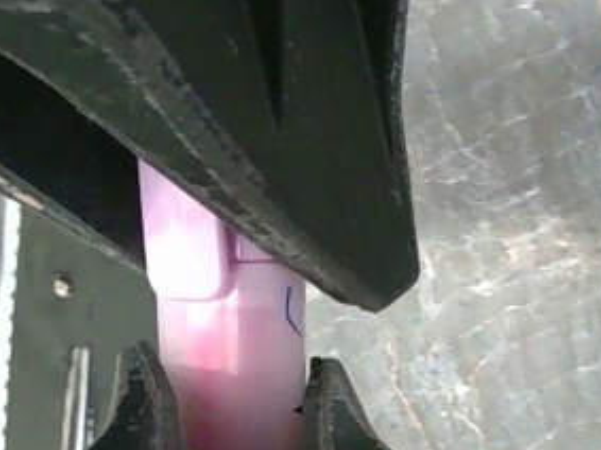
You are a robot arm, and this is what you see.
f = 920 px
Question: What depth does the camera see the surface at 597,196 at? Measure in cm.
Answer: That's 30.2cm.

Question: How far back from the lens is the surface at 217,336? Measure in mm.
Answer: Estimated at 132mm.

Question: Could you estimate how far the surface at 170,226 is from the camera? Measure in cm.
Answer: The depth is 12.8cm.

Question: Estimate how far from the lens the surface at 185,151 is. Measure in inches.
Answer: I'd estimate 3.9in.

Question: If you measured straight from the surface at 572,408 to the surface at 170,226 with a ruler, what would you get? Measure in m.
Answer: The distance is about 0.204m.

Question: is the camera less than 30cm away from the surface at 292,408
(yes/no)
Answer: yes

